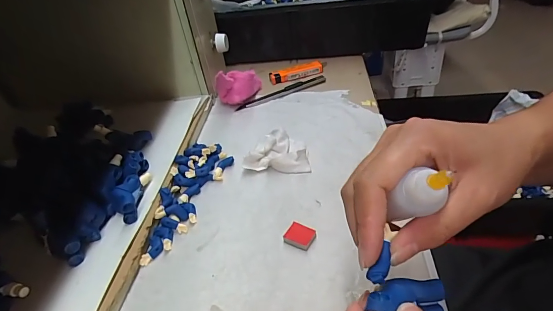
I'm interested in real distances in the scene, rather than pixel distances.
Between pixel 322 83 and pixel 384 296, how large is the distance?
0.37m

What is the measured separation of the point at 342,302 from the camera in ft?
0.79

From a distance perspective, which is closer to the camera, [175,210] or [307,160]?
[175,210]

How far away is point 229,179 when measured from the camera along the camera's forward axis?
0.36 meters

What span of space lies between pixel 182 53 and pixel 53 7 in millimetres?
147

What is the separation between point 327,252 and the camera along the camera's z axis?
27.3 cm

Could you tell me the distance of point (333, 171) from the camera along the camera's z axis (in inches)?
13.63

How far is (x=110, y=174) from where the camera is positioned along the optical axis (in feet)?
1.02

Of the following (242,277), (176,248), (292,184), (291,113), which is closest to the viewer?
(242,277)

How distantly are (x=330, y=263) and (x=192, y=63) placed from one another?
304 mm

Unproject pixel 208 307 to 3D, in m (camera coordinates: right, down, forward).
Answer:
(-0.049, 0.110, 0.249)

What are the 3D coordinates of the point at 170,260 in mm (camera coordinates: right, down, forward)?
(-88, 87, 285)

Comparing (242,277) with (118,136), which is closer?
(242,277)

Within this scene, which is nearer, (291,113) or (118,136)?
(118,136)

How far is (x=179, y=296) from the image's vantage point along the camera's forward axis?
258 mm

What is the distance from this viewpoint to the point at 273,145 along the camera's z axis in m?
0.37

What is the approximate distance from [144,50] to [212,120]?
0.396 ft

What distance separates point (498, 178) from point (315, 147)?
0.22m

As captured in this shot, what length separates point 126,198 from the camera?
11.44 inches

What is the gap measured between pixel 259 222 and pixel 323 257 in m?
0.07

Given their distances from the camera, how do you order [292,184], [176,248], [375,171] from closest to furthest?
[375,171] → [176,248] → [292,184]

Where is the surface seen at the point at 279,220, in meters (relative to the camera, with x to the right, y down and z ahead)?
(0.002, 0.057, 0.302)

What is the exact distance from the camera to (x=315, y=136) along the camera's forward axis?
1.304ft
